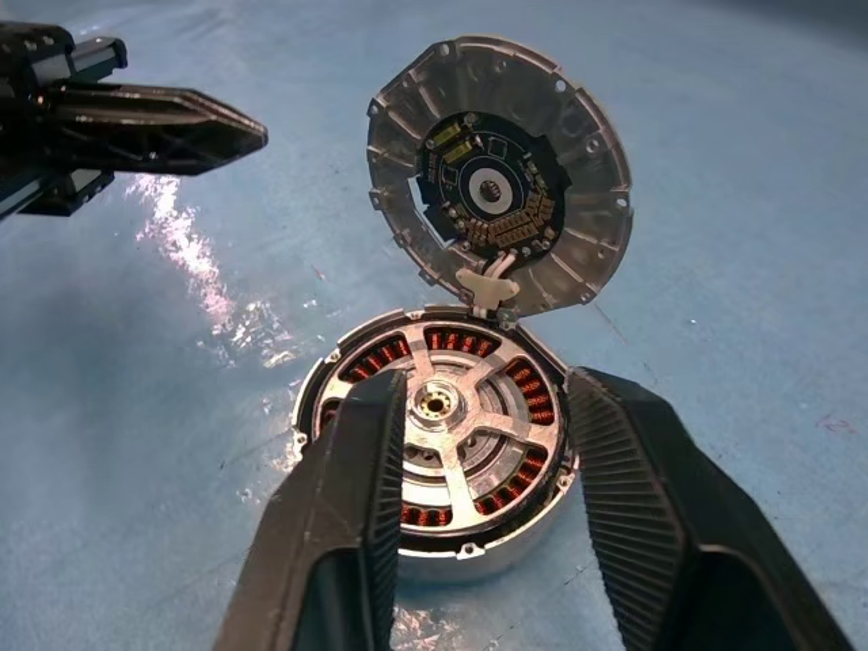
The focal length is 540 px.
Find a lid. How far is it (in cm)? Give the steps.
Location: (510, 155)
Edges: (404, 71), (599, 290)
Size in pixels = sqrt((599 - 404)**2 + (290 - 71)**2) = 293 px
Physical size ~ 9.0 cm
Distance from the camera = focal length * physical size / size in pixels = 540 * 9.0 / 293 = 16.6 cm
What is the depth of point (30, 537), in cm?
19.1
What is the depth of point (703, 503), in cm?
6.3
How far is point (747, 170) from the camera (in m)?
0.306
